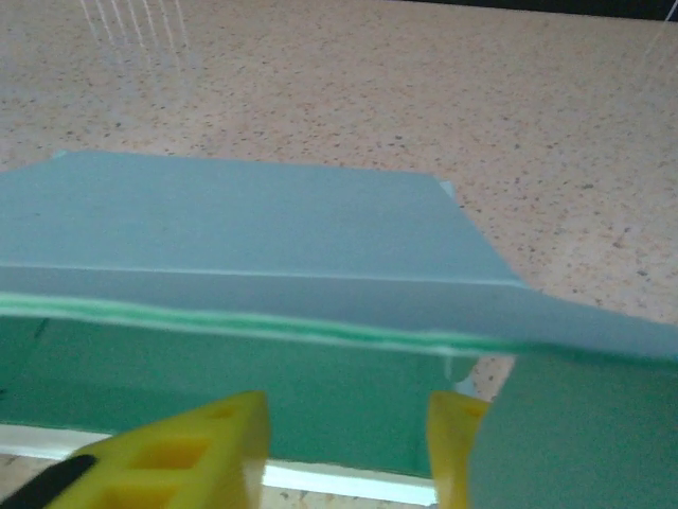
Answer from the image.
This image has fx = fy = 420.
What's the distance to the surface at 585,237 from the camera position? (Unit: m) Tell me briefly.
The surface at 585,237 is at a depth of 0.20 m.
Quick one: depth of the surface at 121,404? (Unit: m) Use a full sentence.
In this image, the depth of the surface at 121,404 is roughly 0.13 m.
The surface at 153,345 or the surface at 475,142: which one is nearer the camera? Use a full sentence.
Comparing the surface at 153,345 with the surface at 475,142, the nearer to the camera is the surface at 153,345.
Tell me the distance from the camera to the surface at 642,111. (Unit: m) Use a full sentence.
The surface at 642,111 lies at roughly 0.28 m from the camera.
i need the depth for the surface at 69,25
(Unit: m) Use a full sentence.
From where the picture was taken, the surface at 69,25 is about 0.35 m away.
